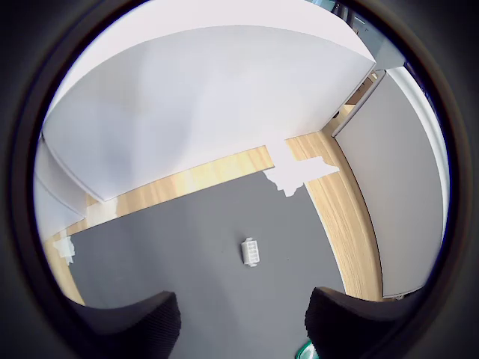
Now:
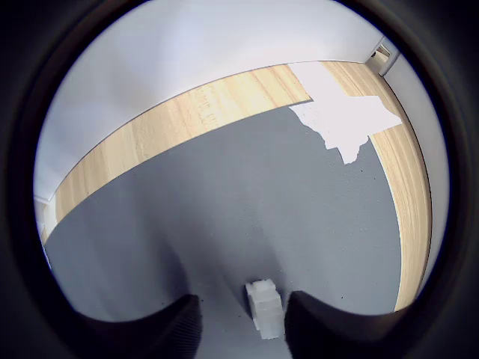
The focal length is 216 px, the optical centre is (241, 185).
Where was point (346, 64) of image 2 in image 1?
[303, 137]
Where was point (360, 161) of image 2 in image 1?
[296, 195]
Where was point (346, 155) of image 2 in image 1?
[288, 193]
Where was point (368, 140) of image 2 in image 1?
[303, 184]
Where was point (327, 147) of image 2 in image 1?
[278, 189]
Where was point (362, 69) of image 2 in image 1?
[316, 137]
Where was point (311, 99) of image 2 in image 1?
[274, 166]
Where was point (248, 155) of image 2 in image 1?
[243, 192]
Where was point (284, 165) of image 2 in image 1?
[257, 196]
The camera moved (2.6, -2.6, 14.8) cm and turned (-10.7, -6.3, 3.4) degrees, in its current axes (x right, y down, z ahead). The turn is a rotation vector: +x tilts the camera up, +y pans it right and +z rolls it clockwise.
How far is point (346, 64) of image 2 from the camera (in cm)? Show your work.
Match in image 1: (303, 137)
Lens distortion: too large to triangulate
Depth by eye ≈ 12.6 cm
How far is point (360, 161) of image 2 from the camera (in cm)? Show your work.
Match in image 1: (296, 195)
Lens distortion: too large to triangulate
Depth by eye ≈ 10.6 cm
